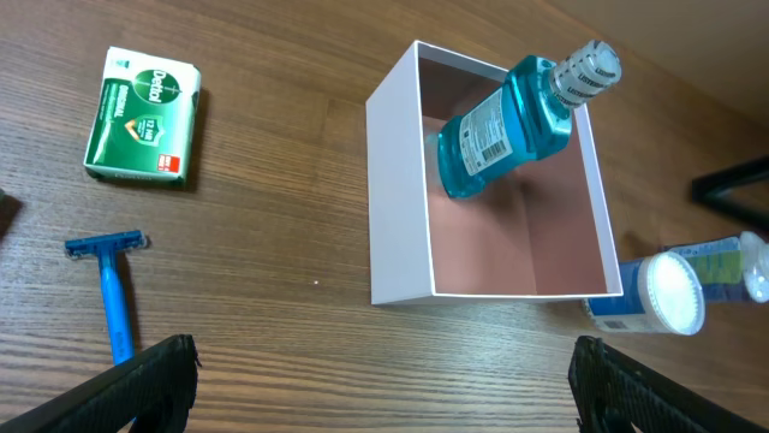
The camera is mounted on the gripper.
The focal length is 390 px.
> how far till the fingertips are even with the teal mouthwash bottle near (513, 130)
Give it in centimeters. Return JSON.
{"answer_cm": 22.5}
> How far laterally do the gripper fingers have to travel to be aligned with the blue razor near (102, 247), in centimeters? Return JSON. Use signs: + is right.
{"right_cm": -17.3}
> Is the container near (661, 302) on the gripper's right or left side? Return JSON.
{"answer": "right"}
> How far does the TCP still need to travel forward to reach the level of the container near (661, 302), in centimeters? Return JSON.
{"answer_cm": 22.1}
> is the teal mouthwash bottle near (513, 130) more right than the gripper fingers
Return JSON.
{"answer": true}
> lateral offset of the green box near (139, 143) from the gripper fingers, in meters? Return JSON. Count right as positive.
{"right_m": -0.157}
